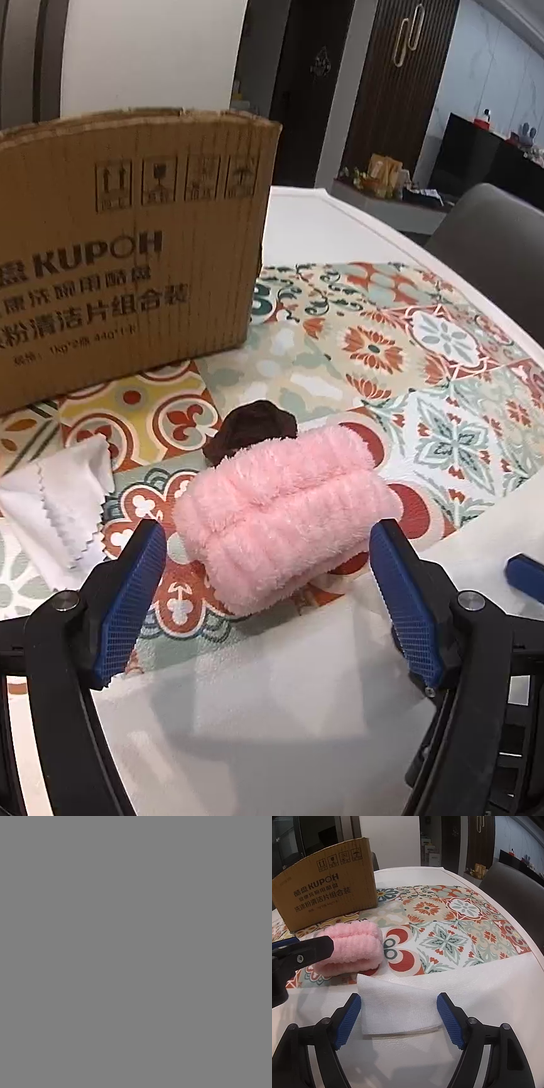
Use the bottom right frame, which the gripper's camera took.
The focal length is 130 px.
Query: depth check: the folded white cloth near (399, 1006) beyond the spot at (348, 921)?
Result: Nope
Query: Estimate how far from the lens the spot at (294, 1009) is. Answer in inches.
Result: Roughly 4.3 inches
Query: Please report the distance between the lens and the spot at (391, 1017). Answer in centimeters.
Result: Roughly 11.2 centimeters
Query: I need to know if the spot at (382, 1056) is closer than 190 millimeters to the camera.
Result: Yep
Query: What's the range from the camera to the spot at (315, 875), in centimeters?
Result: Roughly 15.8 centimeters
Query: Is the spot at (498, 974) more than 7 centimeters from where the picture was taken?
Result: Yep
